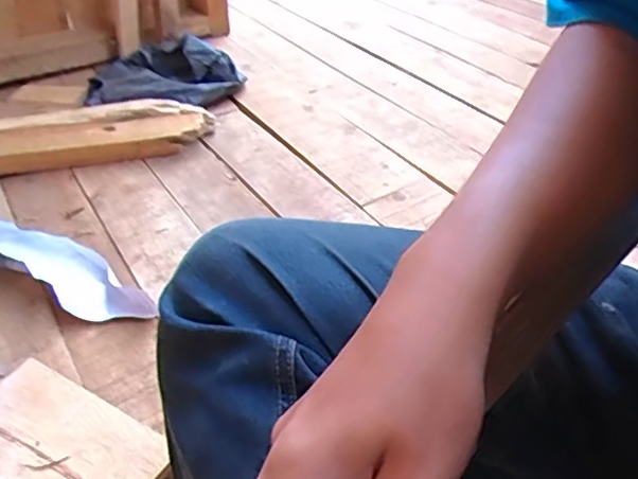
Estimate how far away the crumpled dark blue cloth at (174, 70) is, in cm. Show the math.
Endpoints: (88, 79), (246, 80)
Physical span ≈ 25.8 cm
Span in pixels = √((246 − 88)² + (80 − 79)²) = 158 px
Focal length ≈ 640 px
Depth = focal length × physical span / span in pixels = 640 × 25.8 / 158 = 104.5 cm
